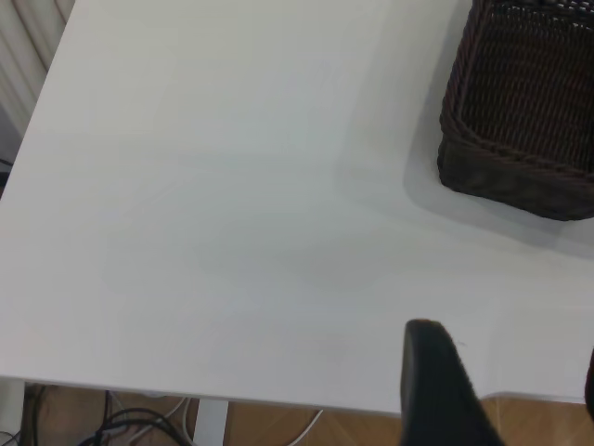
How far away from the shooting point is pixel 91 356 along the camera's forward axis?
46.1 cm

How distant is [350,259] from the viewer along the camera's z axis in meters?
0.51

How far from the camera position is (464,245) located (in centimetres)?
51.6

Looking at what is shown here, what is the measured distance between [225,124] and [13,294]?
0.802 ft

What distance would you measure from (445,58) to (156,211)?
342mm

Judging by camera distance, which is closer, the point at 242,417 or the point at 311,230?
the point at 311,230

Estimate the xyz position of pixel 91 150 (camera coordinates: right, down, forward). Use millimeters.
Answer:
(-202, -76, 547)

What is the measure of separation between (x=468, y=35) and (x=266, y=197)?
0.23 meters

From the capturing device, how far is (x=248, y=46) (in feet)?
1.99

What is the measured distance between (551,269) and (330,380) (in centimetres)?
22.1

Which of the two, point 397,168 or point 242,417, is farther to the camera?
point 242,417

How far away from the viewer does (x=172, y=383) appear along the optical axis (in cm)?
45.3

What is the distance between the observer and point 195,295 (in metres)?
0.49

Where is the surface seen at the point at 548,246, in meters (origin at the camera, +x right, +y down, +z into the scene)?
(0.221, 0.015, 0.518)

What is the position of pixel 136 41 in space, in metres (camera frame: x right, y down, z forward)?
(-0.176, -0.199, 0.605)

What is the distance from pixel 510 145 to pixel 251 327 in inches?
11.87

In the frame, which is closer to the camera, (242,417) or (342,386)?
(342,386)

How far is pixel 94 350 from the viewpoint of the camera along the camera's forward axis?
0.46 m

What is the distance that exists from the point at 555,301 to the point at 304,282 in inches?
8.54

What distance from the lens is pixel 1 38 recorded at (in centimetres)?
76.6

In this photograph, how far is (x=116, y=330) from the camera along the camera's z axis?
1.547ft
